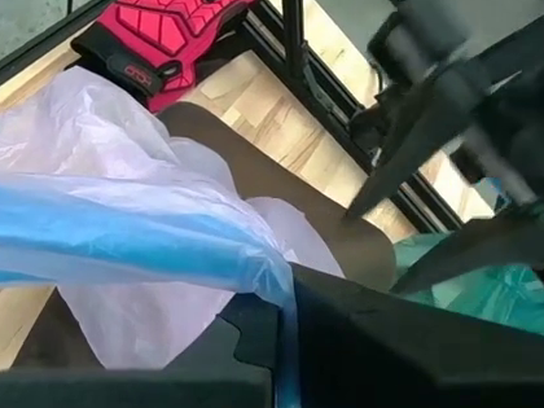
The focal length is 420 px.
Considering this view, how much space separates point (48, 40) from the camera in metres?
0.431

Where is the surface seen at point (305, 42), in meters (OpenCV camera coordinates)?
(0.042, -0.216, 0.566)

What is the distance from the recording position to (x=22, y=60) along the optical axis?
41.0 cm

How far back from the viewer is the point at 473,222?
0.245m

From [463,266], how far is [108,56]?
366 millimetres

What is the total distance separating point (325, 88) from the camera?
643 mm

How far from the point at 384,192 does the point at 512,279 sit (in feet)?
1.064

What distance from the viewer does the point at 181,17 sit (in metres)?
0.458

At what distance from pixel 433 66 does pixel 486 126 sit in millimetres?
40

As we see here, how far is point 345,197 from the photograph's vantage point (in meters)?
0.628

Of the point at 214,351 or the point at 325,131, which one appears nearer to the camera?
the point at 214,351

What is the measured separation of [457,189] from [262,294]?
2.557 feet

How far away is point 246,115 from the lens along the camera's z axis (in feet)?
1.846

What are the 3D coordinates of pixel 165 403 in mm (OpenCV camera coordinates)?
(-9, 17, 34)

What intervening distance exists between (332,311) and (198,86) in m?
0.504

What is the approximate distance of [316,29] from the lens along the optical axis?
684 millimetres

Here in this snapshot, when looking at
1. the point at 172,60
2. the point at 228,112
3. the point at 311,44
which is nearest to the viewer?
the point at 172,60

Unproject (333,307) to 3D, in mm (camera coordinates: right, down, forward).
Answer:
(9, 16, 67)

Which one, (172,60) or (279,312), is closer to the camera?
(279,312)

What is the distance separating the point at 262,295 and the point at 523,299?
472mm

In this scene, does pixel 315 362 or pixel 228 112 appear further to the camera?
pixel 228 112

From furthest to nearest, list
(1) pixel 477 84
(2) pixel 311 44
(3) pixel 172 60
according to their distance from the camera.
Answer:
1. (2) pixel 311 44
2. (3) pixel 172 60
3. (1) pixel 477 84

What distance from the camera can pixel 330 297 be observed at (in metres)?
0.072
